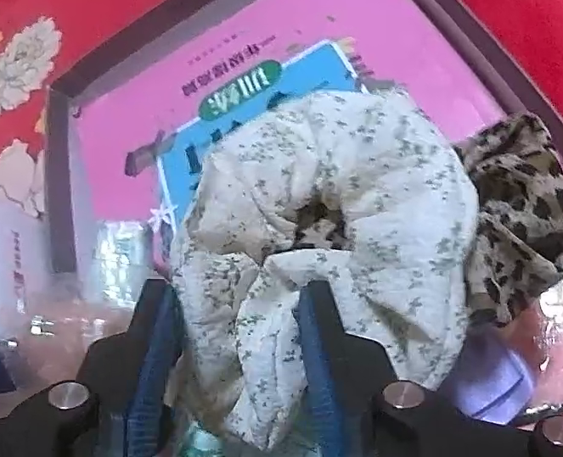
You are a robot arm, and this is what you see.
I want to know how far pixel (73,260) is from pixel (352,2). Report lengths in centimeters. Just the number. 20.1
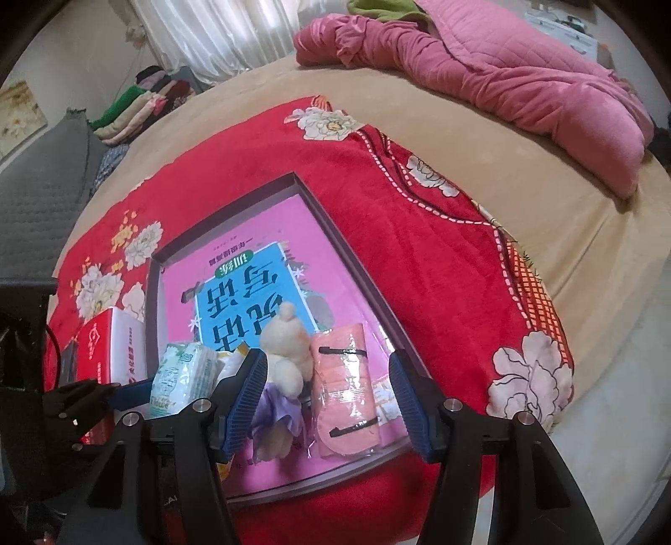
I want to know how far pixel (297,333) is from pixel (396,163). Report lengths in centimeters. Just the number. 23.3
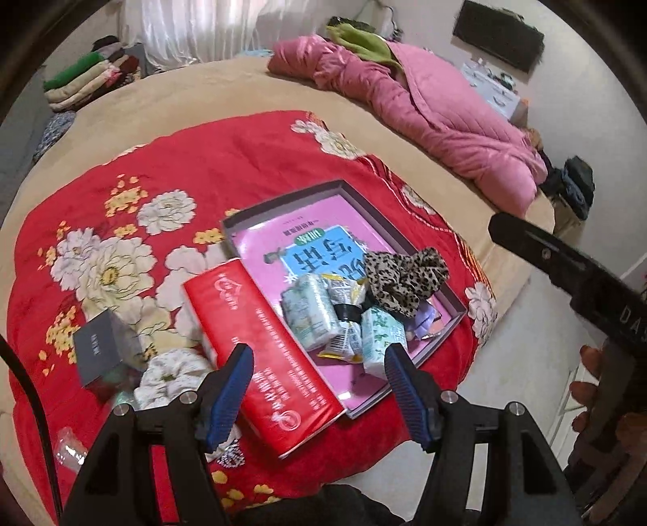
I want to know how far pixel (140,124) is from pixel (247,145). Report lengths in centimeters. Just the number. 46.4
